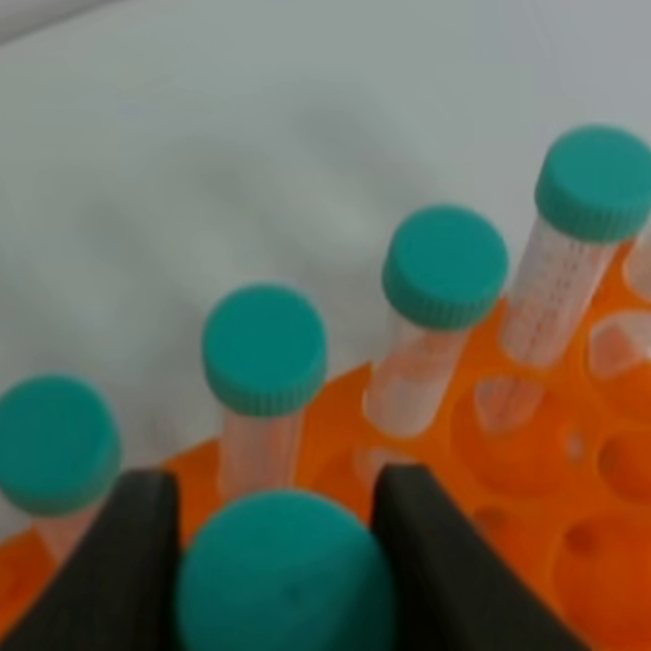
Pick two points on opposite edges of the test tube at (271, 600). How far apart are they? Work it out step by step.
Real size ≈ 1.9 cm
Opposite edges: (176, 600), (395, 600)
Apparent size = 395 - 176 = 219 px
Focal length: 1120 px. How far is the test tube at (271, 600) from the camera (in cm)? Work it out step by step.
Depth = focal length * real size / apparent size = 1120 * 1.9 / 219 = 9.7 cm
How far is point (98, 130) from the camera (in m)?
0.348
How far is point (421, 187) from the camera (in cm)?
33.0
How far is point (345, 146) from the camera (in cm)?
34.0
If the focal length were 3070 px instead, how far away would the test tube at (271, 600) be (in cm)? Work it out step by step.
Depth = focal length * real size / apparent size = 3070 * 1.9 / 219 = 26.6 cm
